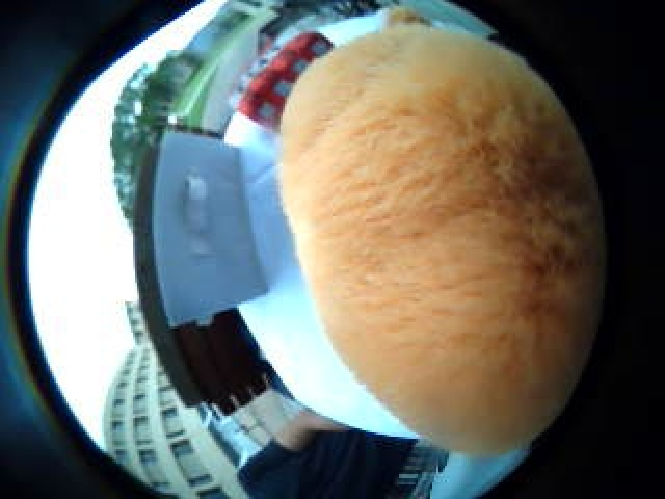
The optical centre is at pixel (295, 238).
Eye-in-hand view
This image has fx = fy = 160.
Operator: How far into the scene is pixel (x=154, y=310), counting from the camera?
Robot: Roughly 85.7 cm from the viewpoint.
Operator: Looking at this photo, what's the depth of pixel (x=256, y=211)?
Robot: 25.4 cm from the camera.
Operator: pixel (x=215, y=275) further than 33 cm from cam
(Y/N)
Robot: N
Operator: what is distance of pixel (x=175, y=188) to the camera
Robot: I'd say 19.2 cm.
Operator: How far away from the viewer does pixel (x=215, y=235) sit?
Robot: It's 22.4 cm away.
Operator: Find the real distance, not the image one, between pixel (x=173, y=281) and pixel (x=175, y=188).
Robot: Roughly 13.1 cm in a straight line.
